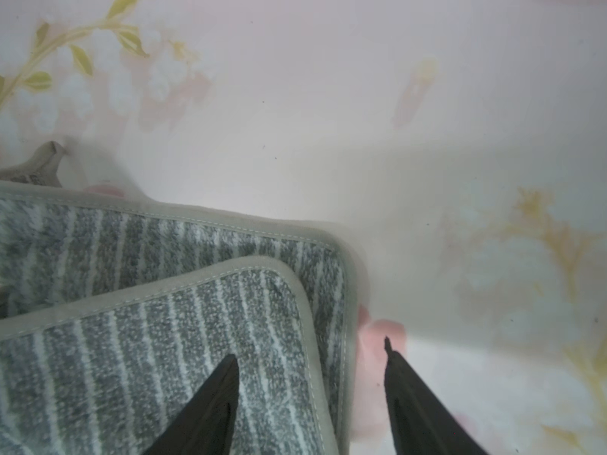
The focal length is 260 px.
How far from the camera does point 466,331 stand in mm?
131

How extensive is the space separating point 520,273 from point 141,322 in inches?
8.06

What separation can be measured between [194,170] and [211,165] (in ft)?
0.043

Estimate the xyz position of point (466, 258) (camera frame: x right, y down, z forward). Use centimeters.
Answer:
(8.4, 1.5, 13.0)

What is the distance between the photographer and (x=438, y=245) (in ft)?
0.438

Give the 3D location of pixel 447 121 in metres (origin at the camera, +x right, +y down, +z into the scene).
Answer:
(0.075, -0.052, 0.131)

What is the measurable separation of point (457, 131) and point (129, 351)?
21.1 centimetres

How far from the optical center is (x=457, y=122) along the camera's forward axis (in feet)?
0.425

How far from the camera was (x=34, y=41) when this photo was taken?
20.2cm

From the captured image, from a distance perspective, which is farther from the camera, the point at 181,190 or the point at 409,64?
the point at 181,190

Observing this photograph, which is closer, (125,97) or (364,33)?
(364,33)

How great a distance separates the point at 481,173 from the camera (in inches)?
5.01

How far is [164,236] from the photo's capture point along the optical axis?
16.5cm

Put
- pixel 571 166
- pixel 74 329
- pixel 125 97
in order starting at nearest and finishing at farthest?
pixel 571 166, pixel 74 329, pixel 125 97

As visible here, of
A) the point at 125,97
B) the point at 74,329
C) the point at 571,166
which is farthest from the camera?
the point at 125,97

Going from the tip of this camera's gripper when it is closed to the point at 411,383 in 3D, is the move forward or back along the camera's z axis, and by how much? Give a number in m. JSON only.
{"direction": "back", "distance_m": 0.019}

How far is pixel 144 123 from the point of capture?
0.177 m

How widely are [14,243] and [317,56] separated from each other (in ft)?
0.689

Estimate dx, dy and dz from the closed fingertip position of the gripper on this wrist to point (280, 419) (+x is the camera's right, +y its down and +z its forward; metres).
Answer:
(-0.016, 0.055, 0.054)

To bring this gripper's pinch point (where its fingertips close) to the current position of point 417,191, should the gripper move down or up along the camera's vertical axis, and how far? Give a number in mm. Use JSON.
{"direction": "up", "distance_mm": 68}

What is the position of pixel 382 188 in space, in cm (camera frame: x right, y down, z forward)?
(4.4, -2.0, 13.9)

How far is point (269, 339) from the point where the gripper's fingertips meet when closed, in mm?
59

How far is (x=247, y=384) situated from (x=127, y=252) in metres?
0.107

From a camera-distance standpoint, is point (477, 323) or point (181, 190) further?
point (181, 190)

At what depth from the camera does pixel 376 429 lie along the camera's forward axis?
0.476 feet

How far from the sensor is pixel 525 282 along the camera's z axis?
124mm

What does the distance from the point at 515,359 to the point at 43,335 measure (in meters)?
0.246
